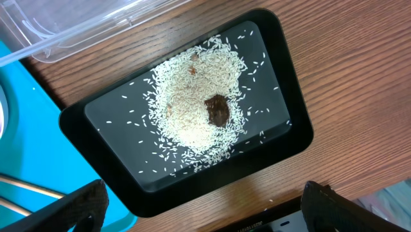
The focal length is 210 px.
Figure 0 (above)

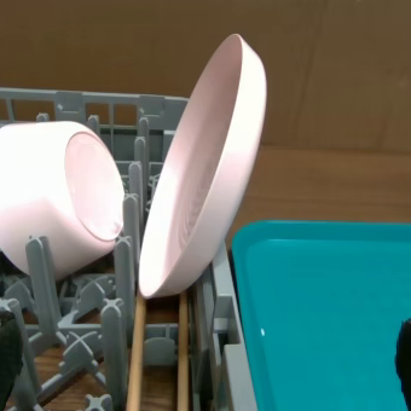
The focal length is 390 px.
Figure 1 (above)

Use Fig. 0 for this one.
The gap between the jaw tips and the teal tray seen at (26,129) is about 299 mm.
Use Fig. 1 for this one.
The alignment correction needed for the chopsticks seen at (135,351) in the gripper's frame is 46 mm left and 121 mm down.
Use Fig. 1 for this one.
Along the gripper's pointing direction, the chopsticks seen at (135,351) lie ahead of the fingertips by 104 mm.
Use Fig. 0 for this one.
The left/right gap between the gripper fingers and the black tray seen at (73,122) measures 162 mm left.
